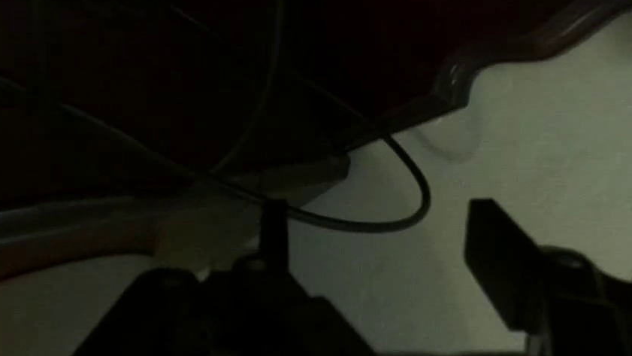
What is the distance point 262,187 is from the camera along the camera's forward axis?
0.304 m

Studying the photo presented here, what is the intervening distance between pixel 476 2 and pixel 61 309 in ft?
0.820

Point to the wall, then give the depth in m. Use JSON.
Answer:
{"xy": [609, 135], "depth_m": 0.251}

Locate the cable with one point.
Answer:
(357, 226)

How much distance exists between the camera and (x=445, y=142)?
1.030 feet

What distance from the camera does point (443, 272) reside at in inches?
12.84

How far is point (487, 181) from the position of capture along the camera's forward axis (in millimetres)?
298

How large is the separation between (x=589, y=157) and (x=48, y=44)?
0.865 ft

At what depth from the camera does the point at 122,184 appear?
25.1 centimetres

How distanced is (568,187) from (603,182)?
1.5cm

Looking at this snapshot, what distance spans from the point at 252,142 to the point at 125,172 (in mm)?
79

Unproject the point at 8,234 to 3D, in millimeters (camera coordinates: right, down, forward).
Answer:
(-125, 23, 217)

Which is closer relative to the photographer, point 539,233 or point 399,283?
point 539,233

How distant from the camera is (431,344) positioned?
13.41 inches

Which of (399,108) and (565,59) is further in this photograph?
(399,108)

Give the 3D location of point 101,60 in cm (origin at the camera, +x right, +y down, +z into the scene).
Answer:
(-11.2, -6.1, 27.9)

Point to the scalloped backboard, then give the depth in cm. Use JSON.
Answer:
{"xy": [538, 41], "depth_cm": 25.4}

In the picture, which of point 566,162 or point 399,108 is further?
point 399,108

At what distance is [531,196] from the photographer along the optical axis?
0.921 ft

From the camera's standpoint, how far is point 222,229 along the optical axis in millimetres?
325
